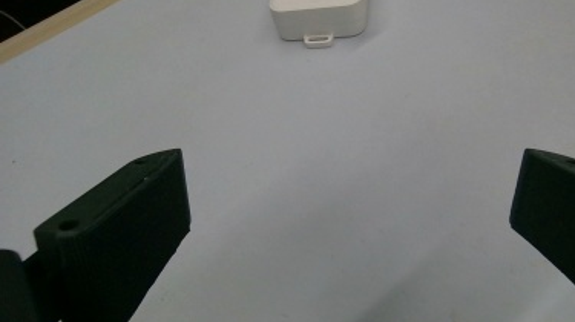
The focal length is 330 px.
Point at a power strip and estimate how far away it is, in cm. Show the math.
Pixel: (321, 3)
Edge pixels: (270, 10), (367, 10)
Size in the image = 367 − 270 = 97 px
Actual size ≈ 7.0 cm
Distance = focal length × actual size ÷ size in the image = 330 × 7.0 ÷ 97 = 23.8 cm
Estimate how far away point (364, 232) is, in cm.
17.4
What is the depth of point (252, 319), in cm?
16.2
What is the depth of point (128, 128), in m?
0.25
